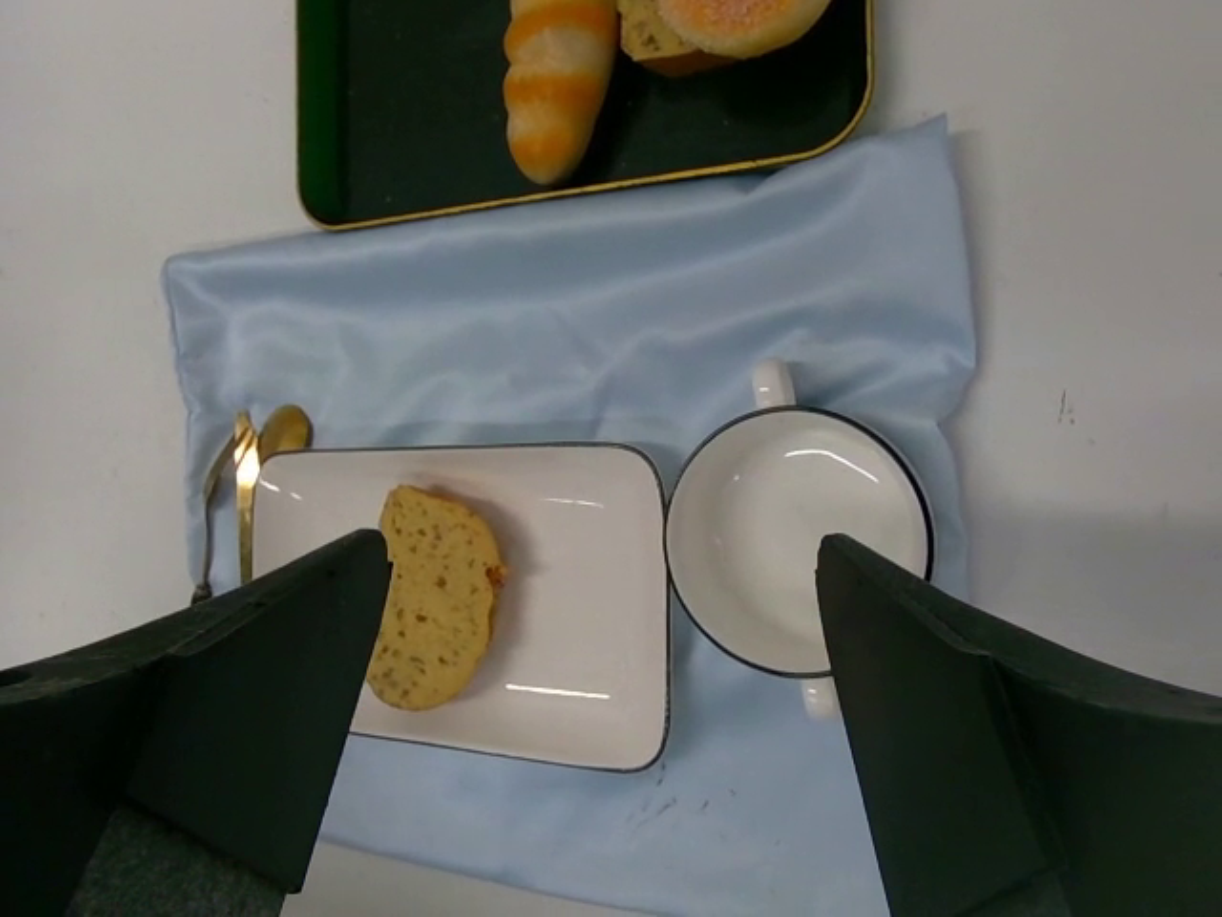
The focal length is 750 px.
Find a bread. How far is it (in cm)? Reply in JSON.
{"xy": [434, 635], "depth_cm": 37.6}
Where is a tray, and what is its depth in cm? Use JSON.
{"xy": [401, 109], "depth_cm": 42.3}
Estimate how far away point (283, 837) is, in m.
0.108
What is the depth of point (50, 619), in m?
0.539
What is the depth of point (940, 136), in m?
0.299
